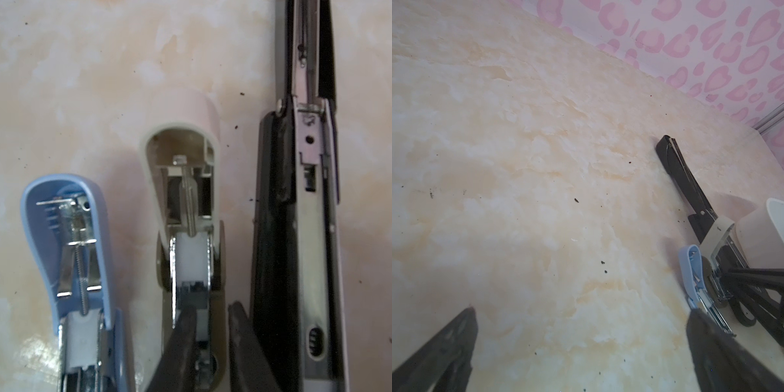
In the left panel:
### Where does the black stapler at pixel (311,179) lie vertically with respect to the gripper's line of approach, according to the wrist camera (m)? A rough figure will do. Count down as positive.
-0.04

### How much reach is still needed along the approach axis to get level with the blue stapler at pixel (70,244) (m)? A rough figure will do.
0.02

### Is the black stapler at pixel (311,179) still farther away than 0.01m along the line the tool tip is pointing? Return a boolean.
true

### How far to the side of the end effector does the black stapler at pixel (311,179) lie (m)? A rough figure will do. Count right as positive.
0.04

